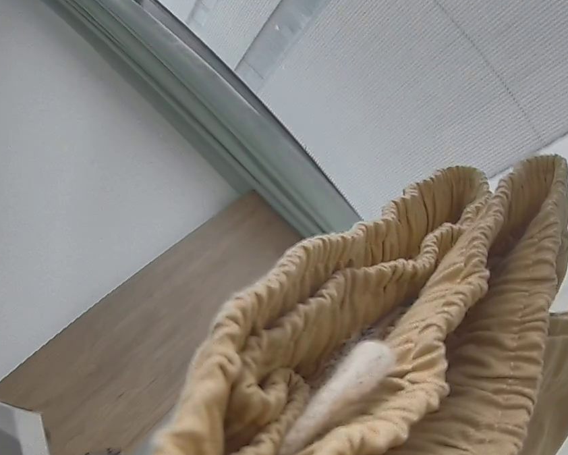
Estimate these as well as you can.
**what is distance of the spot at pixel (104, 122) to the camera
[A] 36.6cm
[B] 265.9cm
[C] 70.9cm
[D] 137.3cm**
D

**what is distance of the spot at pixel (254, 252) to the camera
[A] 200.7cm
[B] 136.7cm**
B

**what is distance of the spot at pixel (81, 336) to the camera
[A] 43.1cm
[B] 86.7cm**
B

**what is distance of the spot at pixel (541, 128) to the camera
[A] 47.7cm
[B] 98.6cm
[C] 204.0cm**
B

